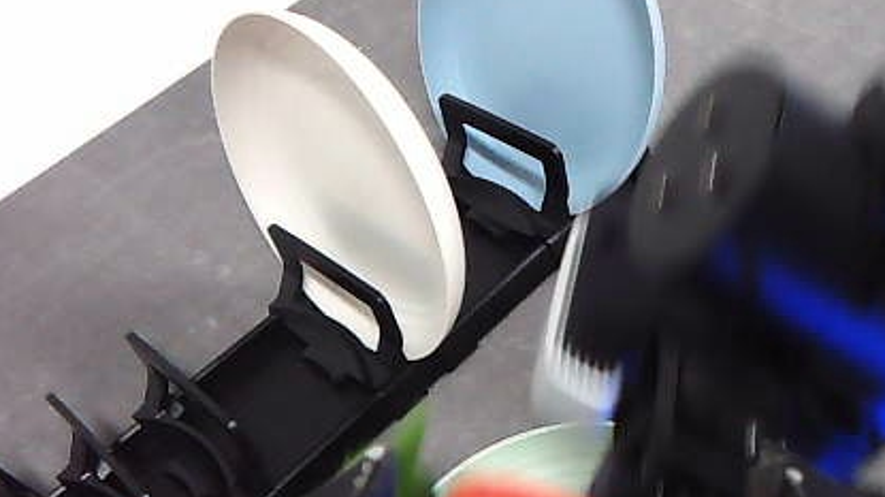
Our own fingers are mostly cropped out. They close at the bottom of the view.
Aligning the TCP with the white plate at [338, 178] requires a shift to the left.
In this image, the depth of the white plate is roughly 0.553 metres.
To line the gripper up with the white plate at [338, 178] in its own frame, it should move 0.136 metres left and 0.066 metres down.
